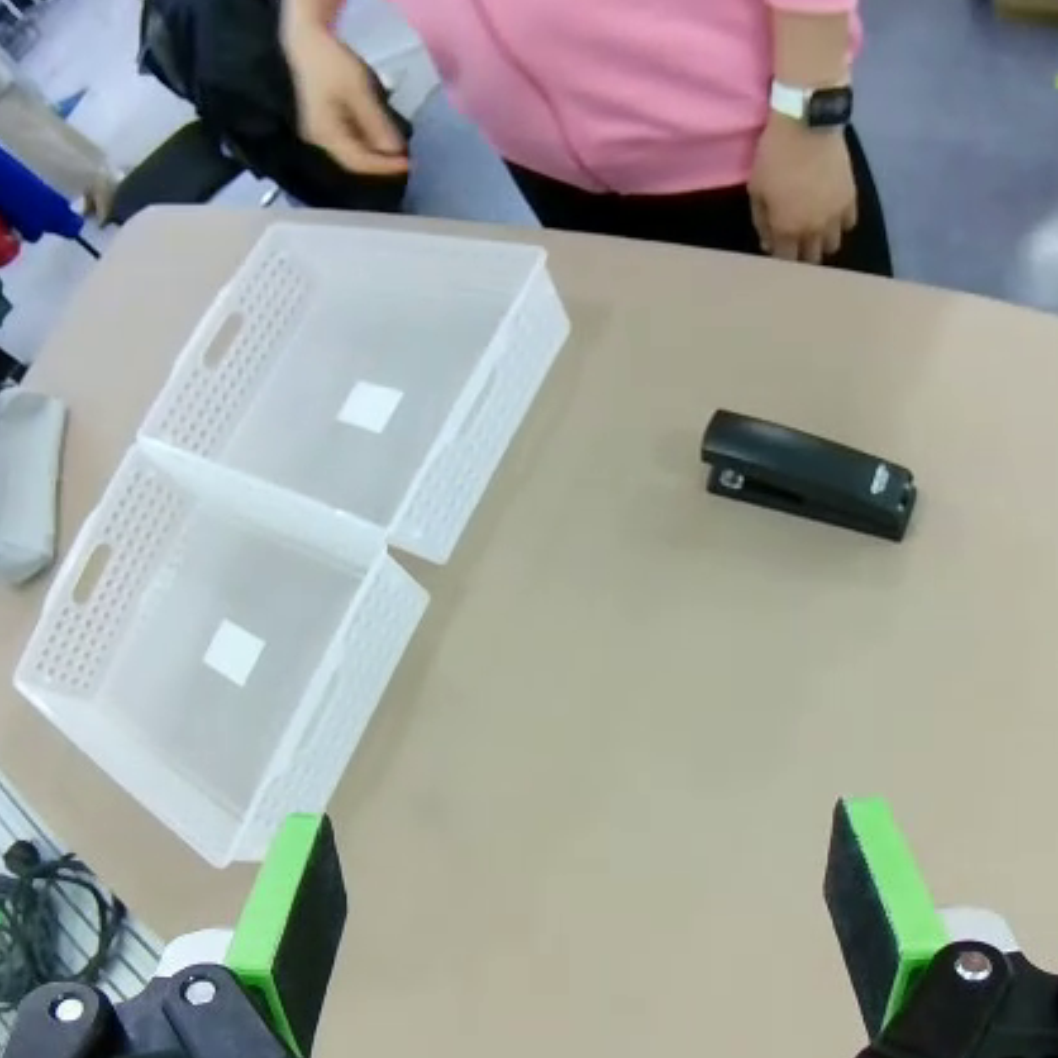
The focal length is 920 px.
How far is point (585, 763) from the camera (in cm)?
50.2
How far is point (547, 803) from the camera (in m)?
0.50
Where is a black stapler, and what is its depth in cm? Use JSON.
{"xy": [775, 466], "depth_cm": 47.3}
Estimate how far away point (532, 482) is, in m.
0.59
